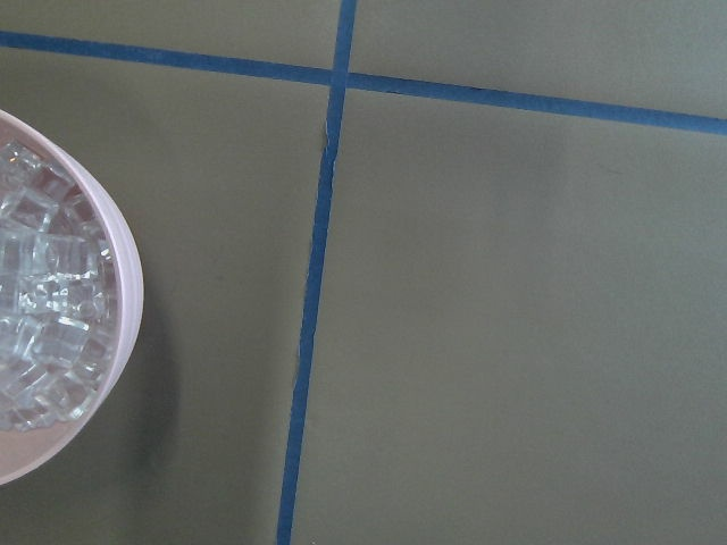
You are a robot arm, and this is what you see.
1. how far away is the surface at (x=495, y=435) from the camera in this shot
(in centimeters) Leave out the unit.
35.7
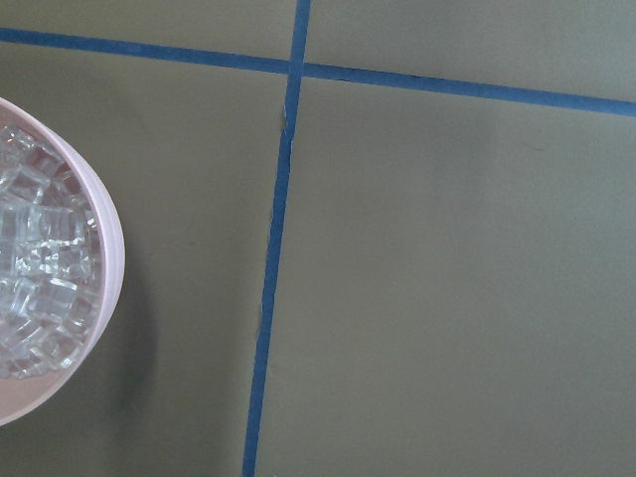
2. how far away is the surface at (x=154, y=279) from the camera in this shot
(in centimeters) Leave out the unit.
35.0
